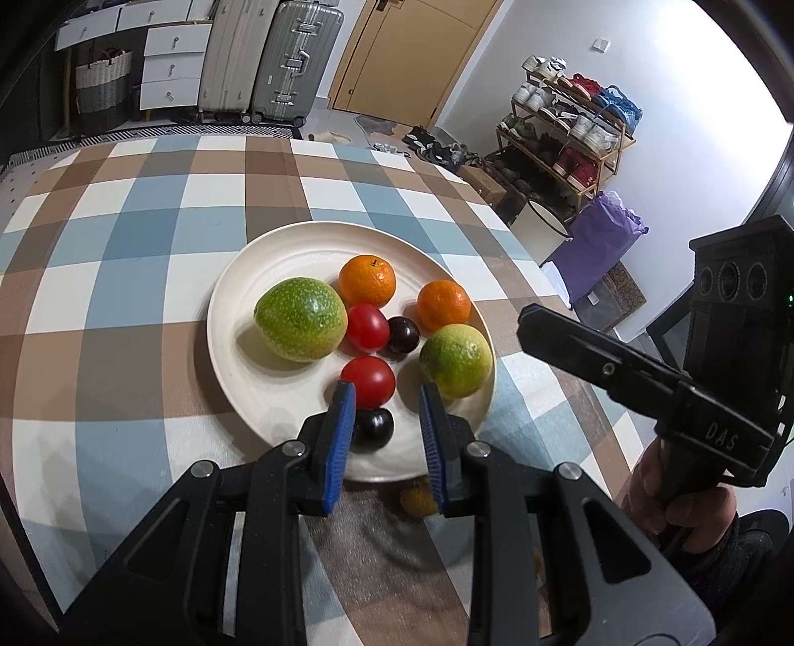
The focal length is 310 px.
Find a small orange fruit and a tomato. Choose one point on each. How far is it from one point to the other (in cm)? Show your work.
Small orange fruit: at (367, 279), depth ≈ 23.6 cm
Tomato: at (373, 380), depth ≈ 18.7 cm
Gap across the image ≈ 6.8 cm
Depth gap = 23.6 − 18.7 = 4.9 cm
Straight-line distance = √(gap across the image² + depth gap²) = √(6.8² + 4.9²) = 8.4 cm
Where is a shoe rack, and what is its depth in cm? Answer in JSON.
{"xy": [594, 111], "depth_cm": 109.4}
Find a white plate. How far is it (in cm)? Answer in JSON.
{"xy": [274, 393], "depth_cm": 18.5}
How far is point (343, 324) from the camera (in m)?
0.191
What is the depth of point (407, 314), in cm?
27.3
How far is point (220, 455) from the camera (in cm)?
14.9
